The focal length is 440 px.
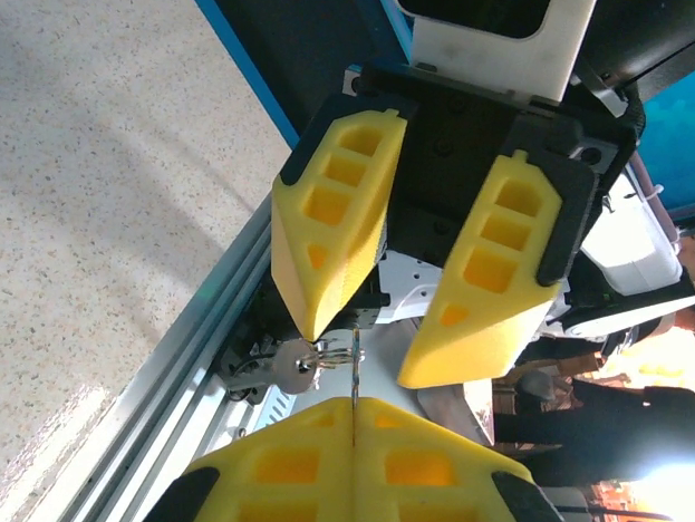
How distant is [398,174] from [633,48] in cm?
11.4

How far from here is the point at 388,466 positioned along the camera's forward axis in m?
0.07

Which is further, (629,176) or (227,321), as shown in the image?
(227,321)

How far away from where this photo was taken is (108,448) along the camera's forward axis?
31.8 cm

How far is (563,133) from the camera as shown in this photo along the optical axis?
124 mm

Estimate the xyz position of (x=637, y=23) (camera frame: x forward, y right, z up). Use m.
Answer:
(0.167, 0.113, 0.092)

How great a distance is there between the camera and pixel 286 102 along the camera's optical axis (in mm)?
679

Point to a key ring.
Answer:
(331,354)

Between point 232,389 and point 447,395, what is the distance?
45.3cm

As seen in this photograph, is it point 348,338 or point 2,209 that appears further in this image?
point 348,338

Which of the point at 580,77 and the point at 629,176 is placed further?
the point at 629,176

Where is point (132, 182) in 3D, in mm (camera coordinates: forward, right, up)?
(398, -199, 72)

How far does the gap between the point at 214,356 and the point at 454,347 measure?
0.37m

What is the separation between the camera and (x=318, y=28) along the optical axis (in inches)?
23.73

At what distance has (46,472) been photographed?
28.1 centimetres

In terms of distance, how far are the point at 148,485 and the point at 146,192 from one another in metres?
0.25

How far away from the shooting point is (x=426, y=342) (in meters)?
0.09

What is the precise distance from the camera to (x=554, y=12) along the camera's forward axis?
0.11m
